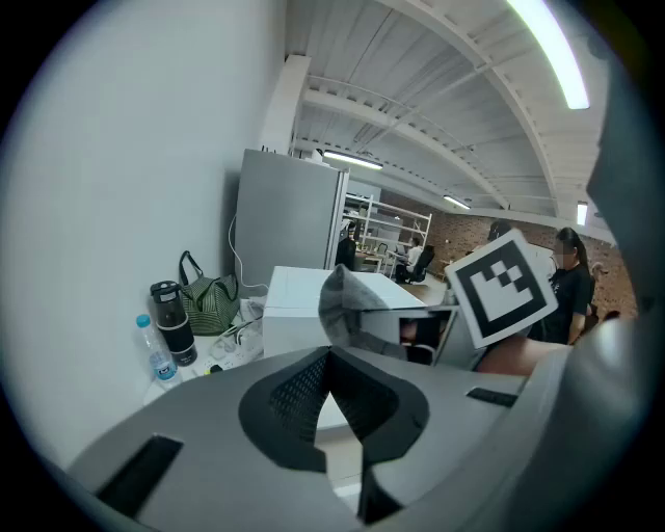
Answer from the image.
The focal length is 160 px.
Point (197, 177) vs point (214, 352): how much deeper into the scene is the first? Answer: The additional distance from the camera to point (197, 177), beyond point (214, 352), is 5.8 centimetres.
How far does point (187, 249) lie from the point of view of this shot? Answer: The distance from the camera to point (187, 249) is 45.6 centimetres.
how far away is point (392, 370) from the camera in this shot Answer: The camera is separated from point (392, 370) by 6.7 centimetres.
